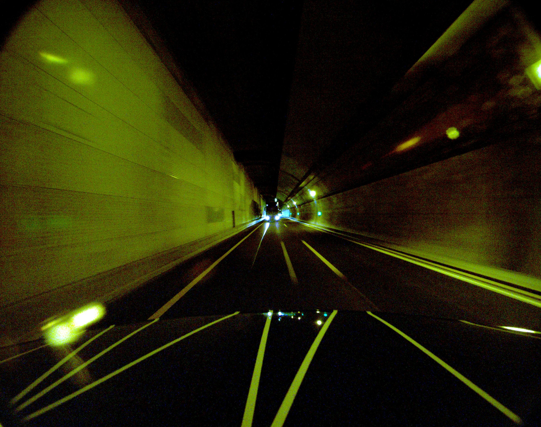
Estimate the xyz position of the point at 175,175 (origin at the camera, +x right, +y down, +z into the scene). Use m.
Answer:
(-3.84, -1.60, 7.57)

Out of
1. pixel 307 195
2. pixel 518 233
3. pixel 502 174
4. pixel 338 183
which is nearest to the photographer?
pixel 518 233

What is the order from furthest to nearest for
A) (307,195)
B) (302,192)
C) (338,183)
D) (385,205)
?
(302,192)
(307,195)
(338,183)
(385,205)

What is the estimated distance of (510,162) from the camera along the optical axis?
14.3ft

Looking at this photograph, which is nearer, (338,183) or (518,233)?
(518,233)

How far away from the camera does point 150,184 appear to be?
237 inches

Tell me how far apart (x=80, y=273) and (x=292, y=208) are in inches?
2147

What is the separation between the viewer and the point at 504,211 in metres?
4.56

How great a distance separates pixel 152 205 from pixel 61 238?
273cm

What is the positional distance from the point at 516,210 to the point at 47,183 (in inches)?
376

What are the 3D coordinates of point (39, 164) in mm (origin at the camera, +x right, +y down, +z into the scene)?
(-3855, -851, 3163)

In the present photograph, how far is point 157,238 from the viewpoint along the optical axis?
626 centimetres

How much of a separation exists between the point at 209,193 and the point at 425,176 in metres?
10.5

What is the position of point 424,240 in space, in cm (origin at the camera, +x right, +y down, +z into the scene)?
(551, 88, 685)

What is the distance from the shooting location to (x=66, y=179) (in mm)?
3571

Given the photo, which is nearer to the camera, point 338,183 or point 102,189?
point 102,189

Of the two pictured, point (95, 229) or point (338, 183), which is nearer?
point (95, 229)

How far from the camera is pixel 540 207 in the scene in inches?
156

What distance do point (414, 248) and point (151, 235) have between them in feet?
30.4

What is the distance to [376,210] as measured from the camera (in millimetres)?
10247

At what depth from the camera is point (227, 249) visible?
9242mm

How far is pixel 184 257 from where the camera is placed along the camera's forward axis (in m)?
6.47

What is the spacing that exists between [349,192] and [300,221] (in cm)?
2213
